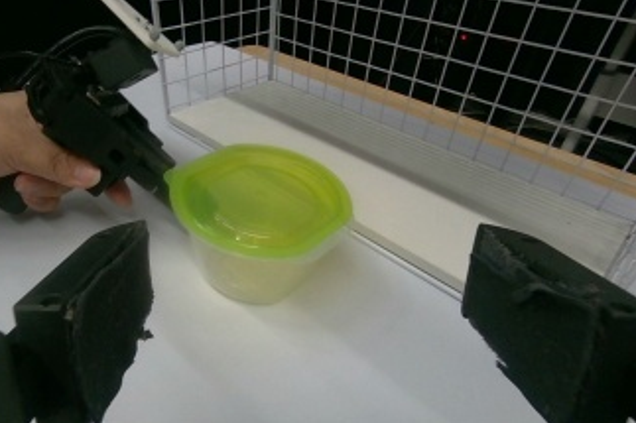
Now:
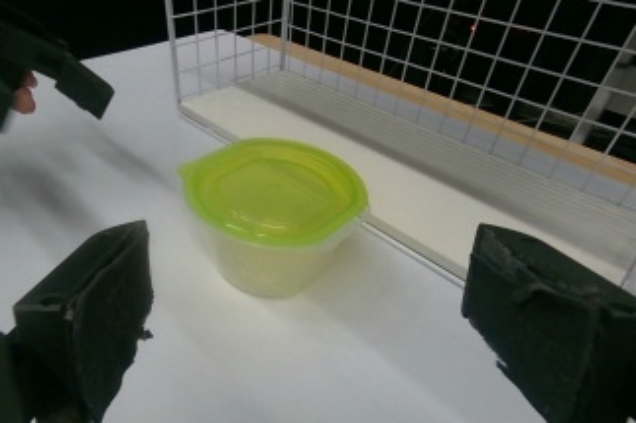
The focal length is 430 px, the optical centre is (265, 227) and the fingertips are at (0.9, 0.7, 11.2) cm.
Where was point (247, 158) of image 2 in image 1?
[232, 165]
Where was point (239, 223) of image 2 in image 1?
[223, 230]
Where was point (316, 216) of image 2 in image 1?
[303, 224]
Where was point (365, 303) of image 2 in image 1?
[351, 310]
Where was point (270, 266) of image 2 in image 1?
[256, 273]
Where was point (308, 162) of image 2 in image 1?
[293, 169]
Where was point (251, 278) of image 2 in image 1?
[235, 285]
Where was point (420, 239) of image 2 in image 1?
[406, 245]
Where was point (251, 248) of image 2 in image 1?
[236, 256]
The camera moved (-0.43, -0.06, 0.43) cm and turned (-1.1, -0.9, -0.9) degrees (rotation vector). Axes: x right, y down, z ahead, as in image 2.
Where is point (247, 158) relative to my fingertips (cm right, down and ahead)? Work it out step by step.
In image 1: (232, 165)
Lens distortion: small
Without the rotation = (232, 165) rotated by (1.1, 0.9, 0.9) degrees = (240, 156)
Parallax in x = 240 - 247 = -7 px, too small to triangulate
Depth by eye ~ 28.3 cm
Right of the camera = (x - centre x) * depth / focal length = (247 - 265) * 28.3 / 430 = -1.2 cm
Down from the camera = (y - centre y) * depth / focal length = (158 - 227) * 28.3 / 430 = -4.5 cm
Offset = (right, down, depth) - fingertips = (-1.2, -4.5, 28.3) - (0.9, 0.7, 11.2) = (-2.1, -5.2, 17.1) cm
If I closed now, would that point be between the fingertips? no
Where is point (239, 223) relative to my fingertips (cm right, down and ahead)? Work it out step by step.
In image 1: (223, 230)
Lens distortion: small
Without the rotation = (223, 230) rotated by (1.1, 0.9, 0.9) degrees = (230, 221)
Parallax in x = 230 - 239 = -9 px, too small to triangulate
Depth by eye ~ 23.2 cm
Right of the camera = (x - centre x) * depth / focal length = (239 - 265) * 23.2 / 430 = -1.4 cm
Down from the camera = (y - centre y) * depth / focal length = (223 - 227) * 23.2 / 430 = -0.2 cm
Offset = (right, down, depth) - fingertips = (-1.4, -0.2, 23.2) - (0.9, 0.7, 11.2) = (-2.3, -0.9, 12.0) cm
If I closed now, would that point be between the fingertips? no
